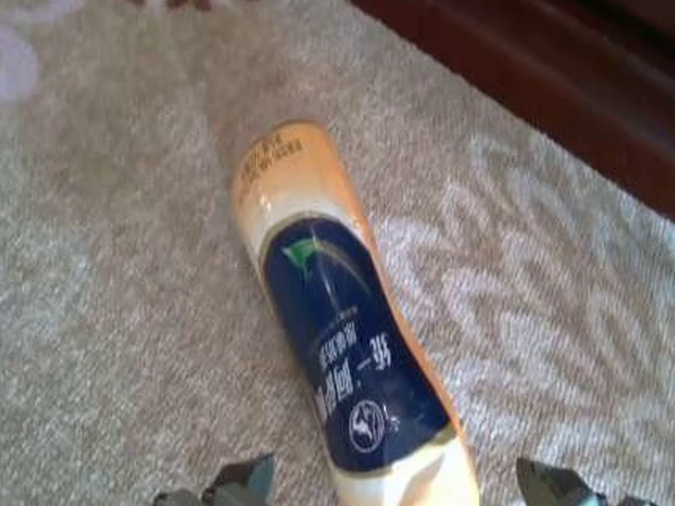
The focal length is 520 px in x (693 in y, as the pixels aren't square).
Q: What distance is the yellow bottle located at (356, 367) from the camera at?
A: About 0.223 m.
Q: What distance is pixel (655, 78) from the camera at?
A: About 0.325 m.
Q: What distance is pixel (633, 419) from the camera at?
A: About 0.279 m.
